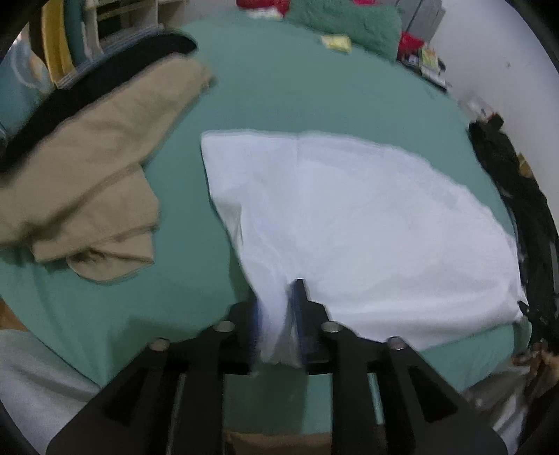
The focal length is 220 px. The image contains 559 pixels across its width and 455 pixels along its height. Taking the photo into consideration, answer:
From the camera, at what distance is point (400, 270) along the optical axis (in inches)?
6.60

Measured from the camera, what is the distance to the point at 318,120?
0.276 meters

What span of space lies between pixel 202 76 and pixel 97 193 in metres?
0.227

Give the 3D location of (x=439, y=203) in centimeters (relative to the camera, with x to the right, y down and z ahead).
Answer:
(21.0, -3.3, 22.2)

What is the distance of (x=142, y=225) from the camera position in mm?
148

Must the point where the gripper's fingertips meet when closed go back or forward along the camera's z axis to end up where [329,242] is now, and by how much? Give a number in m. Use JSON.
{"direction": "forward", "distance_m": 0.041}

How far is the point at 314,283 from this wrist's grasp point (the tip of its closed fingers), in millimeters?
34

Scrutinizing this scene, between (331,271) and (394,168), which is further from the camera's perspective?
(394,168)

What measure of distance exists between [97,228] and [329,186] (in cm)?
20.7

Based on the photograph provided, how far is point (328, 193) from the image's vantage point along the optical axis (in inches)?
7.64

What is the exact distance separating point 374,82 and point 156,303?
659mm

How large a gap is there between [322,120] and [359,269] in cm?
21.9

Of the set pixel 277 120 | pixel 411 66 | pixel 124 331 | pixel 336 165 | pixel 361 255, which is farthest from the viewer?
pixel 411 66

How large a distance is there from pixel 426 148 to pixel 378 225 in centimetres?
29.5

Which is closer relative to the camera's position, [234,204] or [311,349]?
[311,349]

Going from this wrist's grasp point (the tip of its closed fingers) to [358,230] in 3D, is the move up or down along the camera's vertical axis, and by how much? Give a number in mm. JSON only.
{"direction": "up", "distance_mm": 33}

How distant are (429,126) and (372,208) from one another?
437mm

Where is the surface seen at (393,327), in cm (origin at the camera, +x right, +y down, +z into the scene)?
(9.4, 8.1, 14.5)

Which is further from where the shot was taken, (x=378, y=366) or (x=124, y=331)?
(x=124, y=331)

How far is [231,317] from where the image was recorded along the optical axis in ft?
0.282

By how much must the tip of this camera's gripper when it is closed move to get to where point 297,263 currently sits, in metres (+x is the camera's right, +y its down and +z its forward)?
(0.014, -0.009, 0.023)

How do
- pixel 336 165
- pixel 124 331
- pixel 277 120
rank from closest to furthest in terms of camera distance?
pixel 124 331, pixel 336 165, pixel 277 120

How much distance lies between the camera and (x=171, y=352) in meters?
0.062

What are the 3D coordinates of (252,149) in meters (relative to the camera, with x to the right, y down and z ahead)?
(-0.025, -0.077, 0.201)

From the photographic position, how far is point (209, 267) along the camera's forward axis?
0.523 ft

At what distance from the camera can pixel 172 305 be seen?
0.458 feet

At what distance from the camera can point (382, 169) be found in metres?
0.222
